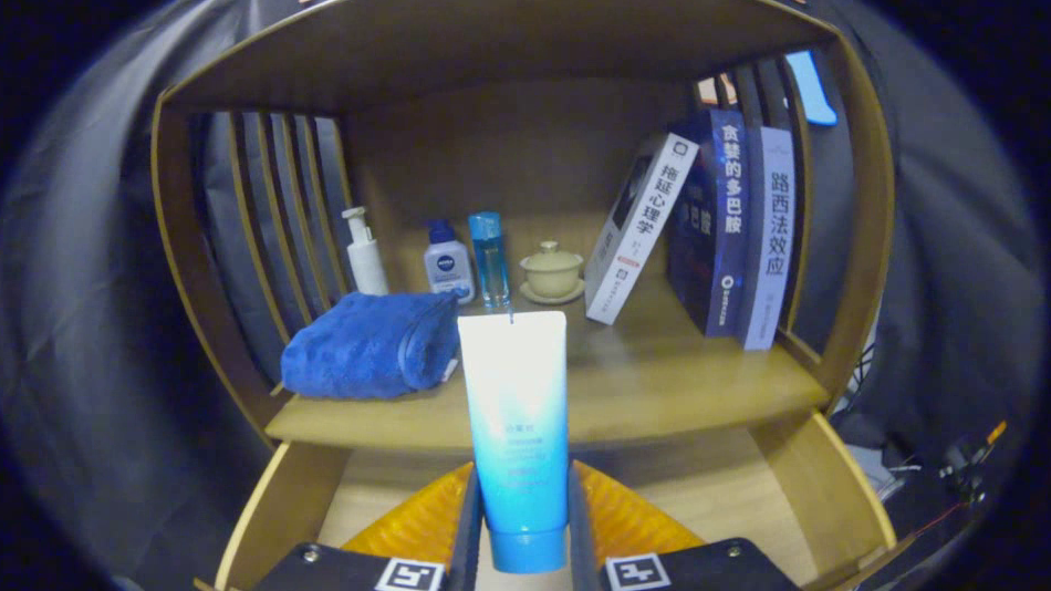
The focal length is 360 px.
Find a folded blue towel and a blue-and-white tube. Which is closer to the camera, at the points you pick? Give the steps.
Folded blue towel: pixel (371, 359), depth: about 29.9 cm
Blue-and-white tube: pixel (517, 437), depth: about 12.2 cm
Depths: 12.2 < 29.9
Answer: blue-and-white tube
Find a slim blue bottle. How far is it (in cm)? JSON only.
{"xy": [490, 257], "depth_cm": 45.0}
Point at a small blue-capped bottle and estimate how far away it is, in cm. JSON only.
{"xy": [448, 263], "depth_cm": 47.7}
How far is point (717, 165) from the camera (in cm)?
25.5
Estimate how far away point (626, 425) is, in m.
0.262
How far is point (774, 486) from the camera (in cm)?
27.3
